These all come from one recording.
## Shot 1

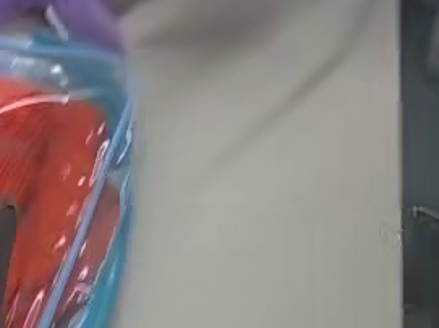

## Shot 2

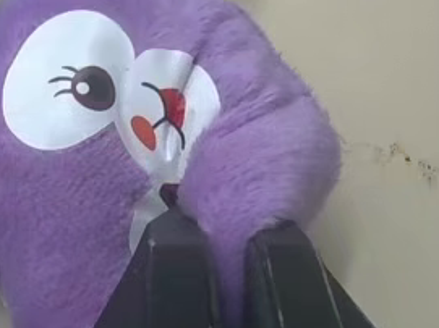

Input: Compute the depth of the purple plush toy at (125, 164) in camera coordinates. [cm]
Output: Depth: 10 cm.
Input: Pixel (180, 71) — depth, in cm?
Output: About 11 cm.
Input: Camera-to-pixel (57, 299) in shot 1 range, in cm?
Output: About 25 cm.
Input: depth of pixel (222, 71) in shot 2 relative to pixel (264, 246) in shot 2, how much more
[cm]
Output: Around 3 cm, I think.
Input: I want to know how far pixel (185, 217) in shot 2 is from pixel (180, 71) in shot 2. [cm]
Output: The distance is about 3 cm.
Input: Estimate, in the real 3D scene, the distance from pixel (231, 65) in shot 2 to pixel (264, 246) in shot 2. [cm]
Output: Around 4 cm.
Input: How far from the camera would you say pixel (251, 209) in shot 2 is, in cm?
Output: Approximately 9 cm.
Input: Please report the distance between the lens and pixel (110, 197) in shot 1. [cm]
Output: It's about 28 cm away.
